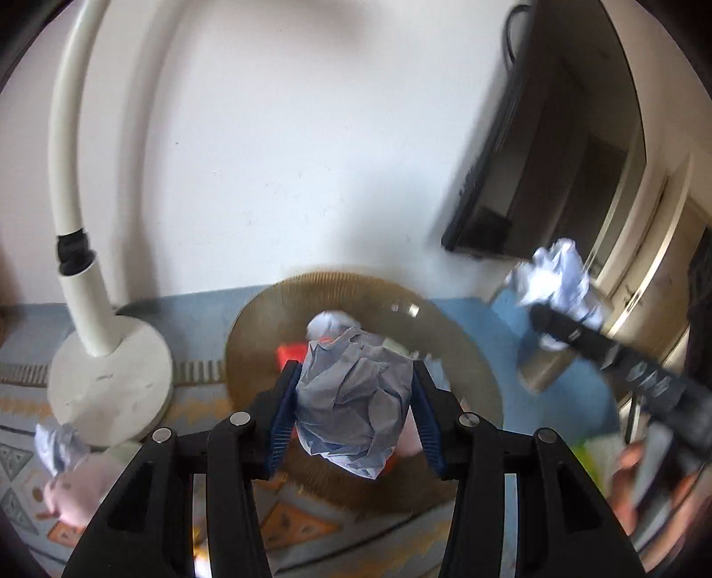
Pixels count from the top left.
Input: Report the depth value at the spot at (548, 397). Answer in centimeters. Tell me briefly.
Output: Looks like 36.7 centimetres.
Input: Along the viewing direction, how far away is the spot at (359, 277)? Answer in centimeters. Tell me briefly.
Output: 33.5 centimetres or so.
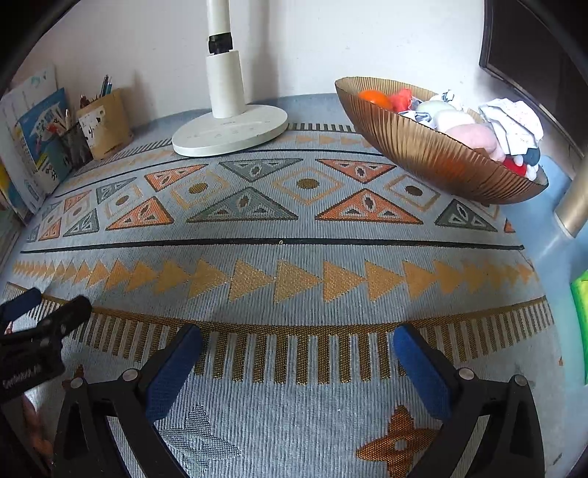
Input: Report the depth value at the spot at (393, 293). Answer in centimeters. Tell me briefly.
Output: Looks like 12.7 centimetres.
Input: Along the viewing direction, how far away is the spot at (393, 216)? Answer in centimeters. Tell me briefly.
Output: 16.8 centimetres or so.
